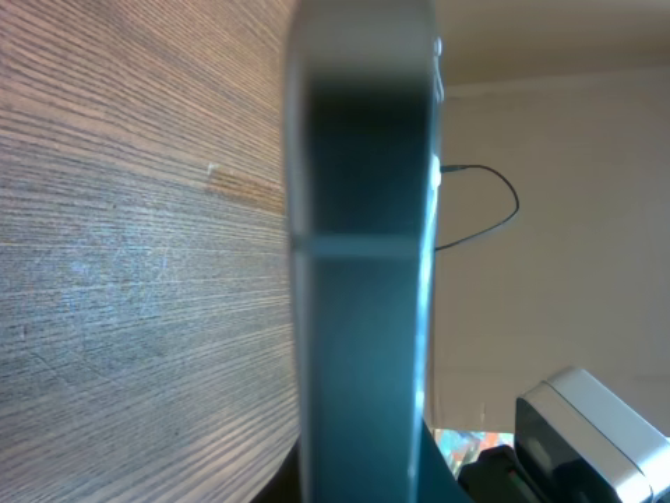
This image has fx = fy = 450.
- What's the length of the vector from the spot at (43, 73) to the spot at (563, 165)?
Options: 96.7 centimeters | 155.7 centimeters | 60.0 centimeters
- 96.7 centimeters
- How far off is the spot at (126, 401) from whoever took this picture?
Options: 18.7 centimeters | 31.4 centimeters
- 18.7 centimeters
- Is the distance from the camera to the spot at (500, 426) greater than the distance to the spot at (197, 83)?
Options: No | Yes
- Yes
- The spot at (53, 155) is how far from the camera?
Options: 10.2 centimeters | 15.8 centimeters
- 15.8 centimeters
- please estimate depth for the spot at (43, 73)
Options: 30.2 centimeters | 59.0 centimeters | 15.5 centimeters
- 15.5 centimeters
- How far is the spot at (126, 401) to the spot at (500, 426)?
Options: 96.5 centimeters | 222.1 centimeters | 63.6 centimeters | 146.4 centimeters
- 96.5 centimeters
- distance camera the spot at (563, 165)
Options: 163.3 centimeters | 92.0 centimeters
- 92.0 centimeters
